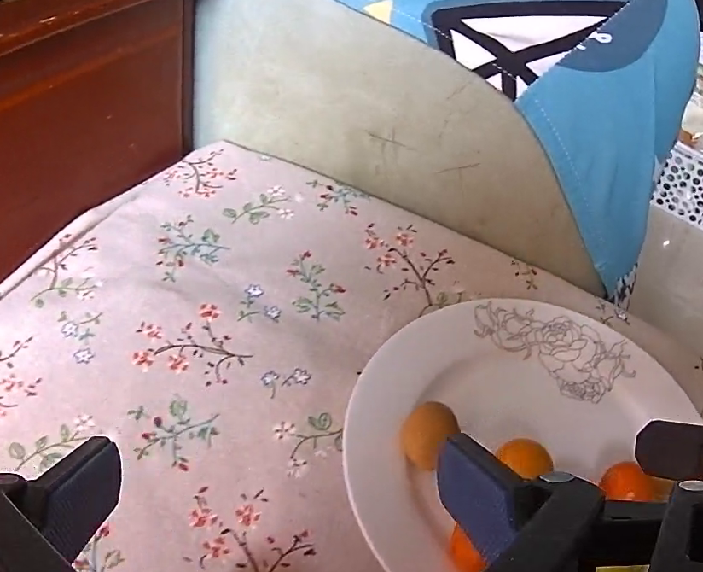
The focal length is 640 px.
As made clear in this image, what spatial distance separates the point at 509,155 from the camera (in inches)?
14.51

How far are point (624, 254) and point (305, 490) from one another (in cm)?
24.9

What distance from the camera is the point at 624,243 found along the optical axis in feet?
1.226

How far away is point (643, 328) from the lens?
37.4 centimetres

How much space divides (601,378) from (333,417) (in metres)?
0.153

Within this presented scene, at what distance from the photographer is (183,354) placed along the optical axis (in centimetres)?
31.8

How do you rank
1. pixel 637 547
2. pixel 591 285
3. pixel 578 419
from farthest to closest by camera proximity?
pixel 591 285
pixel 578 419
pixel 637 547

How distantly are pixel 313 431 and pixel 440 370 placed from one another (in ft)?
0.240

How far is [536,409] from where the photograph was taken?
1.047 ft

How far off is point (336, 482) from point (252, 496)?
3.8cm

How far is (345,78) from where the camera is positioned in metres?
0.391

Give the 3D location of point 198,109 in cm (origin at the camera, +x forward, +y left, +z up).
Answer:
(45.7, 11.3, 13.3)

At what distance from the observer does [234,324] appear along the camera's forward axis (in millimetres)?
335

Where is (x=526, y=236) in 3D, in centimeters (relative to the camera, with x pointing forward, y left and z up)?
(39.2, -11.1, 3.1)

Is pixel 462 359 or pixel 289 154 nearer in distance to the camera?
pixel 462 359

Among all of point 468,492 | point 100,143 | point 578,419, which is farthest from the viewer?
point 100,143

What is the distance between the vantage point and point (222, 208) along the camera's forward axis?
40.3 centimetres

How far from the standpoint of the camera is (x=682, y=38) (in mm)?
296

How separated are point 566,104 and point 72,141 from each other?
0.284 meters

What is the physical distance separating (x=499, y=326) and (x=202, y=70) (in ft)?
0.903

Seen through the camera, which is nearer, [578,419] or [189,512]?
[189,512]

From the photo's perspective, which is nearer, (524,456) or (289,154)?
(524,456)

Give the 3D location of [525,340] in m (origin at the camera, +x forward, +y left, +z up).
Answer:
(0.345, -0.097, -0.030)
